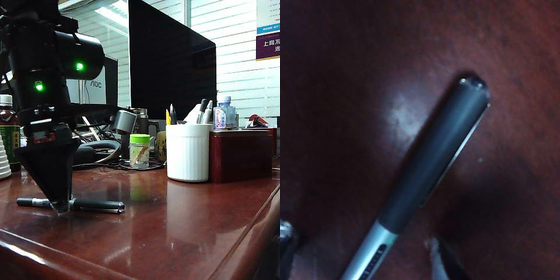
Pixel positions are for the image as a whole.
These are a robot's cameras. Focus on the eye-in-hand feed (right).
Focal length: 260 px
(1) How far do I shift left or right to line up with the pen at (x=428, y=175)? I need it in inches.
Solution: right: 0.9
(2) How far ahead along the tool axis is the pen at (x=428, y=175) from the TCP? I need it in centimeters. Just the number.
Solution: 1.1
